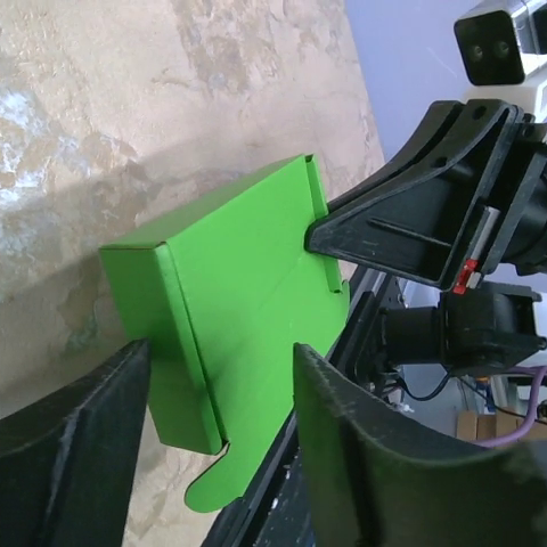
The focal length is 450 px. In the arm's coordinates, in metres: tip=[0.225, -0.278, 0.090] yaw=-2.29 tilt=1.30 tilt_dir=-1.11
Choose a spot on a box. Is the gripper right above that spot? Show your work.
Box: pixel (217, 282)
Going straight down, the gripper lands at: (207, 351)
Gap right in the picture ≈ 0.000 m
Gap up in the picture ≈ 0.024 m
Picture right, in the arm's axes = (cos(yaw), sin(yaw)) = (cos(-2.29), sin(-2.29)) = (-0.659, -0.752)
Picture up, in the arm's axes = (-sin(yaw), cos(yaw)) = (0.752, -0.659)
Move = gap right × picture right + gap up × picture up = 0.000 × (-0.659, -0.752) + 0.024 × (0.752, -0.659) = (0.018, -0.016) m
Target = tip + move = (0.225, -0.278) + (0.018, -0.016) = (0.243, -0.294) m
Length of the move = √(0.018² + (-0.016)²) = 0.024 m
Lined up (within 0.02 m)? 0.024 ≥ 0.02, so no
